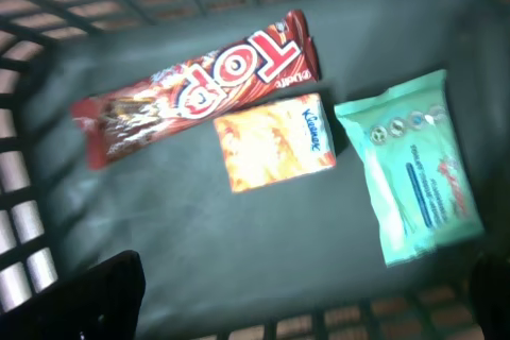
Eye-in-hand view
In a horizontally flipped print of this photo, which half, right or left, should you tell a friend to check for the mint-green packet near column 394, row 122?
left
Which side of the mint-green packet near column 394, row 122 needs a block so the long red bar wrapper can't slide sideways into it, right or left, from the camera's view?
left
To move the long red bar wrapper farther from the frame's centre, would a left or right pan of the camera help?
right
